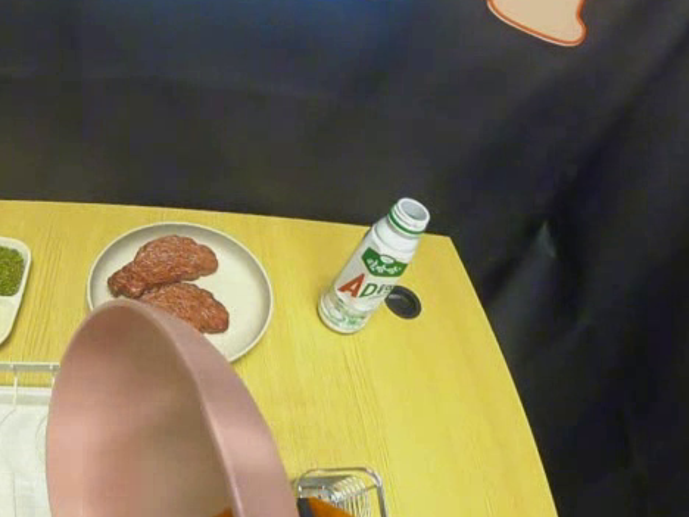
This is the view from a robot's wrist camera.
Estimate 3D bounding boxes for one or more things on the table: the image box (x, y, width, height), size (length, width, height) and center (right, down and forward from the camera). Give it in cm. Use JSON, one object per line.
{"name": "white bottle", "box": [318, 197, 110, 137], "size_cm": [4.9, 4.5, 19.7], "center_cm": [1.8, 1.6, 50.6]}

